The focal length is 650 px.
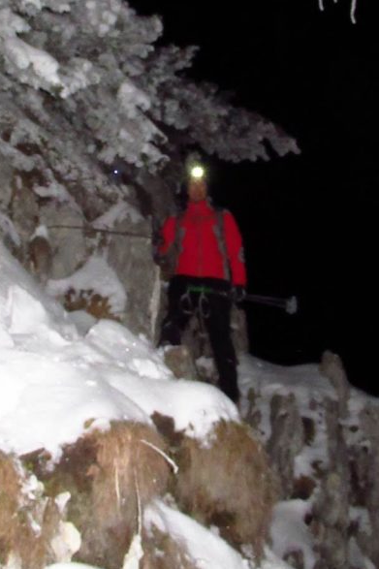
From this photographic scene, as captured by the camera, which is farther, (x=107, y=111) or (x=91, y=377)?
(x=107, y=111)

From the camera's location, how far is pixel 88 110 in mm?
8669

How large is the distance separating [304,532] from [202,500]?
474 centimetres

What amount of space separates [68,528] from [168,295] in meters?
5.01

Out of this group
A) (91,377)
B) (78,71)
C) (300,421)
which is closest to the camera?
(91,377)

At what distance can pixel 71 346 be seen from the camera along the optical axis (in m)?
5.78

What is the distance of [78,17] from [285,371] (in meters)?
7.49

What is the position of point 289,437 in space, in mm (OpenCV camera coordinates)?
(1542, 2352, 10621)

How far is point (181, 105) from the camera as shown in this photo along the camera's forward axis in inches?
436

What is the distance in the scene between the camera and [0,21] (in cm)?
646

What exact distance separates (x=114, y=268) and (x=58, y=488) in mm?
5627

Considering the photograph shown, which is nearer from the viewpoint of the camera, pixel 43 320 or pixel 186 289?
pixel 43 320

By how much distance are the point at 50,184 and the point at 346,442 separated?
638cm

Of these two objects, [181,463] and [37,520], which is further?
[181,463]

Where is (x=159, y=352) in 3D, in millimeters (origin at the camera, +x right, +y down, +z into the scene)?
(-375, 813, 8091)

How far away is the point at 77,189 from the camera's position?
402 inches

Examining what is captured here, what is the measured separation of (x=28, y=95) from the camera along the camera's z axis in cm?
784

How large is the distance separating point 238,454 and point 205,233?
3299mm

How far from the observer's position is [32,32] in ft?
25.0

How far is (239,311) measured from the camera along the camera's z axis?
41.6ft

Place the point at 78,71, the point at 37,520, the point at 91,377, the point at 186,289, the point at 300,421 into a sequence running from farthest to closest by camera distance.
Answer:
the point at 300,421
the point at 186,289
the point at 78,71
the point at 91,377
the point at 37,520

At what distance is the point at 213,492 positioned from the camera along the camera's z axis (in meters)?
5.76

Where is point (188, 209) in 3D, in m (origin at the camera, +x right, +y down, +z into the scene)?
(-0.02, -1.00, 8.60)
